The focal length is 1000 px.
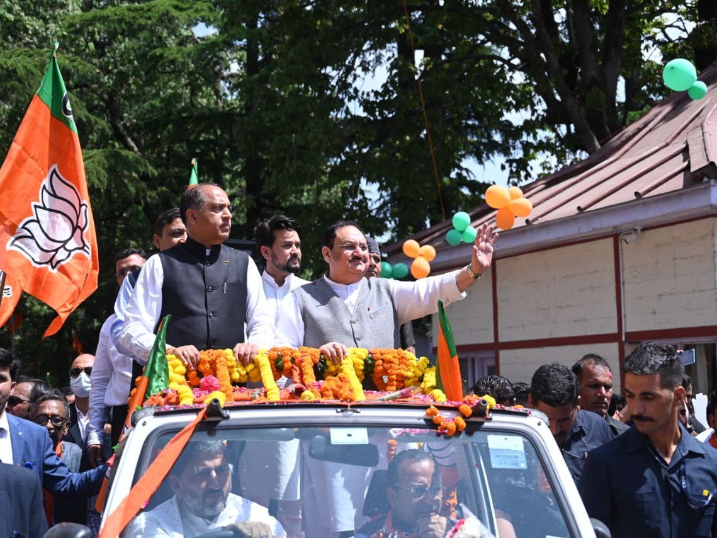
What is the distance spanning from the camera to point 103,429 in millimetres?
6443

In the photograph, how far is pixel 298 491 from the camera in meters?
3.64

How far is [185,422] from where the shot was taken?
11.5ft

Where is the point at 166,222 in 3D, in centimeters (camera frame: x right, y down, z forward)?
(-137, -33, 713)

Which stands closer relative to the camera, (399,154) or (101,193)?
(399,154)

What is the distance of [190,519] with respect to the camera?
3.46 m

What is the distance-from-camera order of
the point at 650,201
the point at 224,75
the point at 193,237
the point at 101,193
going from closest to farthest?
the point at 193,237 < the point at 650,201 < the point at 101,193 < the point at 224,75

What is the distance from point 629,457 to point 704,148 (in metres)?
7.29

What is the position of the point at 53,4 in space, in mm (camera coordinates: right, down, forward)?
(-6846, -5934, 22508)

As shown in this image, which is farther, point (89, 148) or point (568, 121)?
point (89, 148)

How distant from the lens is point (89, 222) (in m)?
8.11

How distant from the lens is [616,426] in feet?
20.7

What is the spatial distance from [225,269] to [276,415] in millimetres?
2104

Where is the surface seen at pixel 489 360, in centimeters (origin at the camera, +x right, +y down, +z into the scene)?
(189, 133, 1442)

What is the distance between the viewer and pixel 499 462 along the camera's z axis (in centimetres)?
368

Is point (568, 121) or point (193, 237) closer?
point (193, 237)

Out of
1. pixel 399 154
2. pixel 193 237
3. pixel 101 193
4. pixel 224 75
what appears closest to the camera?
pixel 193 237

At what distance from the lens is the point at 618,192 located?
468 inches

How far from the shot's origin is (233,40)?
71.5ft

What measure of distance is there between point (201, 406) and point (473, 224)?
1040 cm

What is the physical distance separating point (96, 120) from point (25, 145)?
13.8 meters

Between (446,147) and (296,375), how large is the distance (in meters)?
13.0

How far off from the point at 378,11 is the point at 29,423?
42.8 feet
